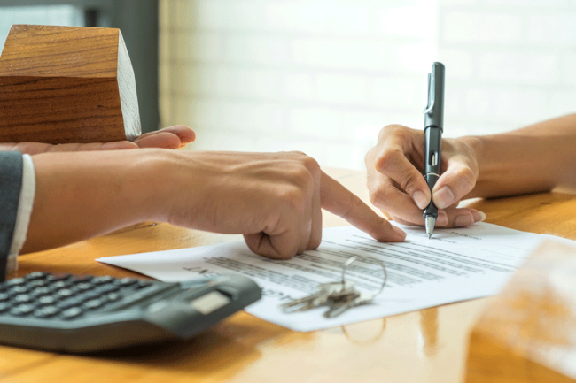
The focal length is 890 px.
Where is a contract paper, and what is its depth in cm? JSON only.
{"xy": [403, 265], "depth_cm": 65.2}
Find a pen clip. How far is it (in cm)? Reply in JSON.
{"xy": [431, 93], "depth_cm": 89.1}
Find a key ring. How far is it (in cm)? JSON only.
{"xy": [357, 258], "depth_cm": 67.0}
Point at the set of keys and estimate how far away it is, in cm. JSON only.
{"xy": [335, 295], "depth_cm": 56.3}
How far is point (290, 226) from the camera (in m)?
0.67
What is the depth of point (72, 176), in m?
0.63
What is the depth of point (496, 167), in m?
0.99
